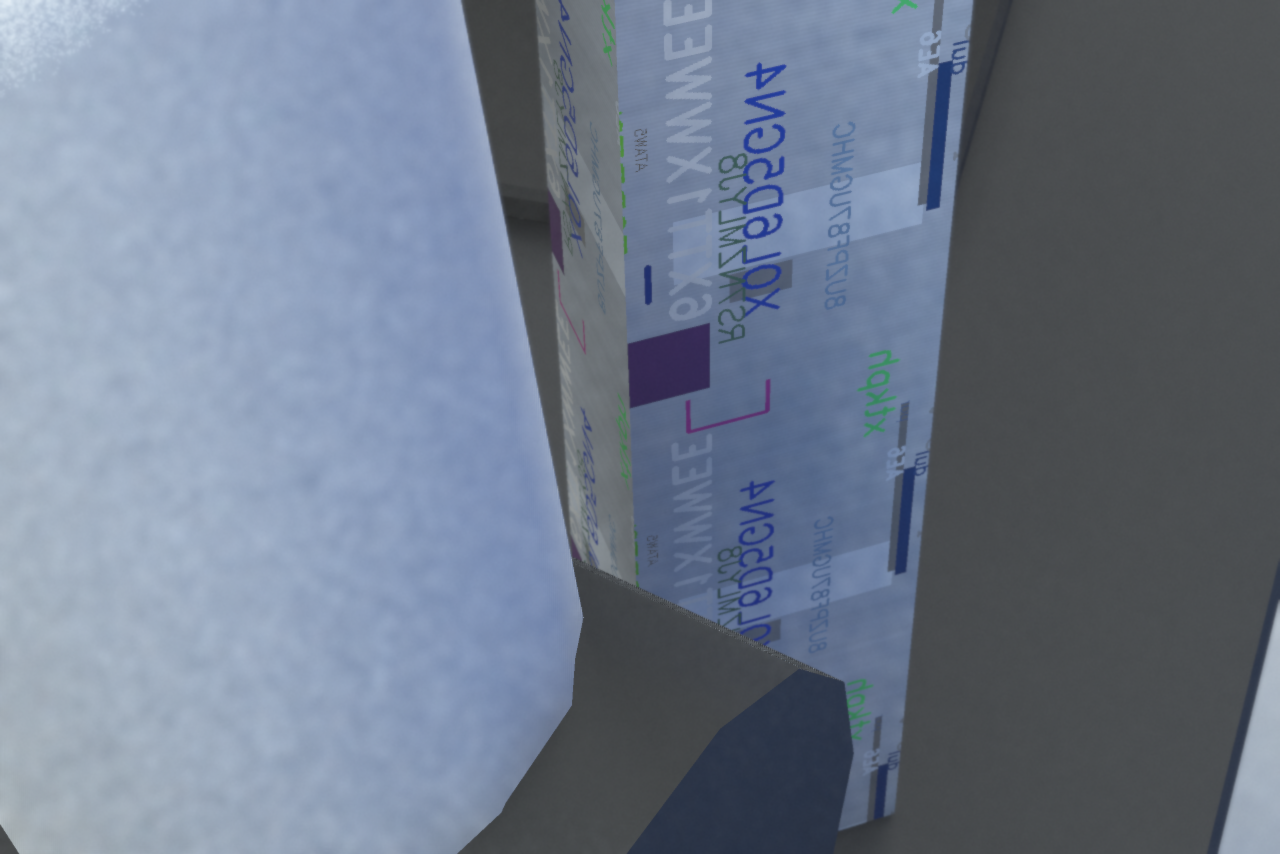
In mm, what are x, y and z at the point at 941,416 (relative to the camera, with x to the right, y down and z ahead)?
(65, -2, 485)

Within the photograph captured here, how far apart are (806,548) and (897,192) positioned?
0.225 feet

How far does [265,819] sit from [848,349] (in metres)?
0.136

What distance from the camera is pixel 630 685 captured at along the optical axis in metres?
0.245

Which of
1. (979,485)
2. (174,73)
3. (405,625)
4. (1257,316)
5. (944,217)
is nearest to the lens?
(174,73)

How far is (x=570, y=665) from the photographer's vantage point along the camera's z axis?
0.800ft

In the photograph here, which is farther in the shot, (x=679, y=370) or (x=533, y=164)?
(x=533, y=164)

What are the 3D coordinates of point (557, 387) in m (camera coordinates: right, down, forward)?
(-0.018, -0.009, 0.494)

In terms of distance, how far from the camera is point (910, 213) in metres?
0.309

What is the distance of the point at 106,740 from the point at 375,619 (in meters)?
0.026

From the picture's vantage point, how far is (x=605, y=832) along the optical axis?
0.761 ft

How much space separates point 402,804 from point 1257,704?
3.617 ft

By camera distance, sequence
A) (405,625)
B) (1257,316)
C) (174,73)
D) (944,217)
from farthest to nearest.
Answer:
(1257,316) → (944,217) → (405,625) → (174,73)

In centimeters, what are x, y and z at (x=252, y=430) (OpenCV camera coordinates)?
(-3.0, 0.0, 17.4)

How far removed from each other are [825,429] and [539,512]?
117 millimetres

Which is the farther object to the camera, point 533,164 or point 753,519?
point 533,164

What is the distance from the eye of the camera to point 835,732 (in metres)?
0.281

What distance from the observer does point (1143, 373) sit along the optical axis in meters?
0.493

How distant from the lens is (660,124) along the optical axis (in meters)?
0.283

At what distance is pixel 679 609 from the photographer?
275 mm

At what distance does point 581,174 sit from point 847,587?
3.54 inches

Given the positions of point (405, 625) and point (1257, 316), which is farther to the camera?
point (1257, 316)

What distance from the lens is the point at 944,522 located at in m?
0.463
